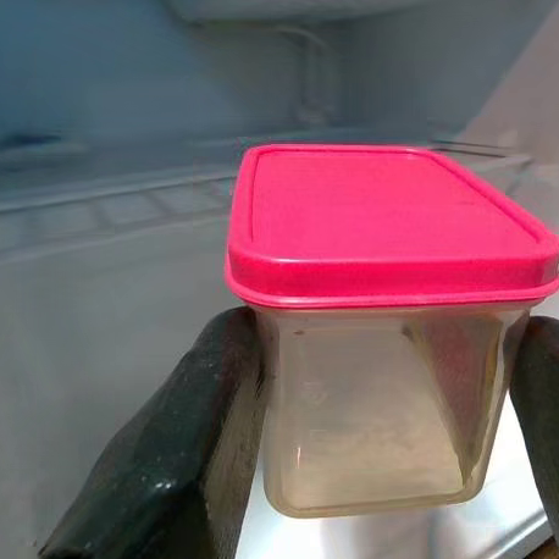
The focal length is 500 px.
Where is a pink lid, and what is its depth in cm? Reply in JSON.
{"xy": [339, 226], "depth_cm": 9.4}
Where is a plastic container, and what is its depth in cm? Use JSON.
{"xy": [391, 274], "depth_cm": 8.1}
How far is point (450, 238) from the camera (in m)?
0.091
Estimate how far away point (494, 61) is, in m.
0.350
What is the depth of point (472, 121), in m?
0.383
